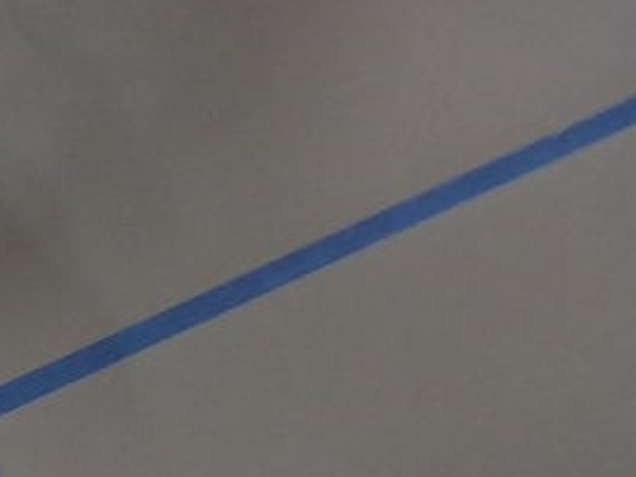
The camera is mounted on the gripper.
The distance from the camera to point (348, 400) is 374 millimeters.
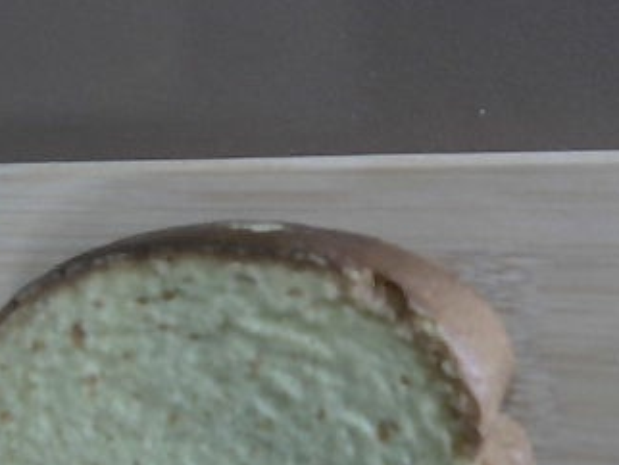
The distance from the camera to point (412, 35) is 176 millimeters.
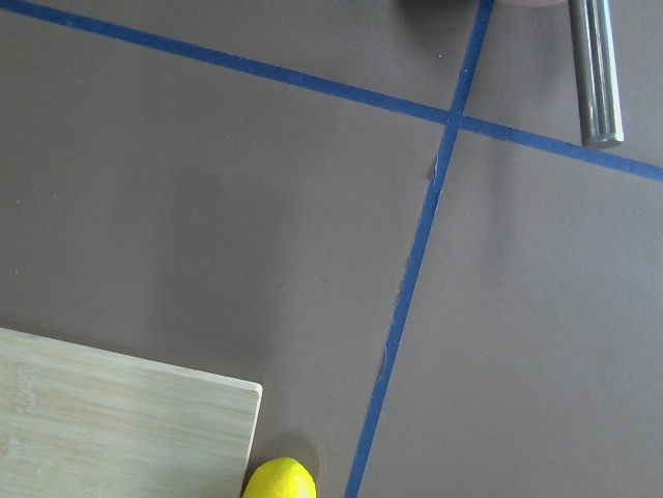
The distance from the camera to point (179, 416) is 358 millimeters.
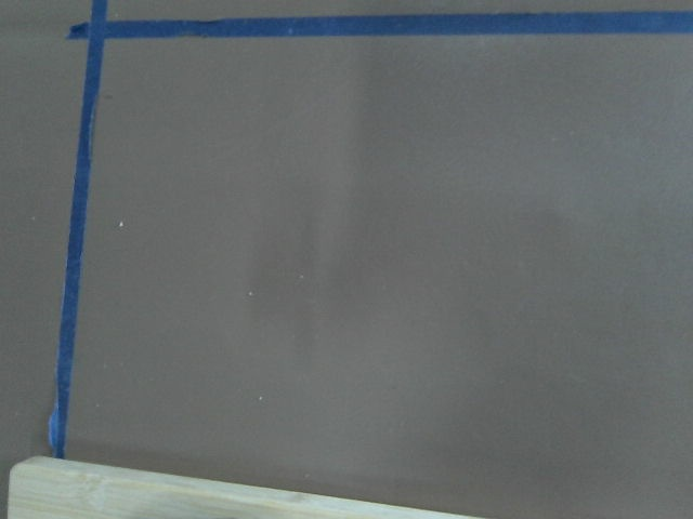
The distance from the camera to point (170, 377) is 267 millimeters.
